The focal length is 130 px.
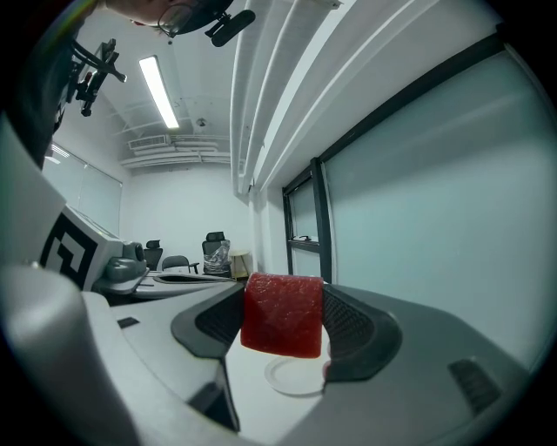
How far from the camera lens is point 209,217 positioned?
272.7 centimetres

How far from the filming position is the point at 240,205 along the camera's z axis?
297.3 centimetres

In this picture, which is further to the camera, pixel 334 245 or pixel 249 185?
pixel 249 185

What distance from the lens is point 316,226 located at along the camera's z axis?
4.934ft

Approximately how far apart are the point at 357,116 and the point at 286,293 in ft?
3.477

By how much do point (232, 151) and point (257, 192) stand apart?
144.9 centimetres

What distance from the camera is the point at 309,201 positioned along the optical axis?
159.4cm

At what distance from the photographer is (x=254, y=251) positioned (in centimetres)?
257.8

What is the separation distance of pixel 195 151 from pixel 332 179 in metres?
2.794

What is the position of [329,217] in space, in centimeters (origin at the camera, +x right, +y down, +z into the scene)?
(45.3, -5.3, 118.4)

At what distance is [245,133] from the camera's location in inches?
100.84

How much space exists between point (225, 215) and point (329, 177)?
7.865 ft

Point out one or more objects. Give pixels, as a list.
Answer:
- small white plate [295, 377]

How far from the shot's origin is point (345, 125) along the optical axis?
2.486 ft

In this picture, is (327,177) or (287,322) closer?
(287,322)

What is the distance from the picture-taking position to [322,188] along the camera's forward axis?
1.201 meters

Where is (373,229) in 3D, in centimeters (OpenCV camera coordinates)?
(62.1, 4.4, 77.5)

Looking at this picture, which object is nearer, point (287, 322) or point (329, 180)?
point (287, 322)
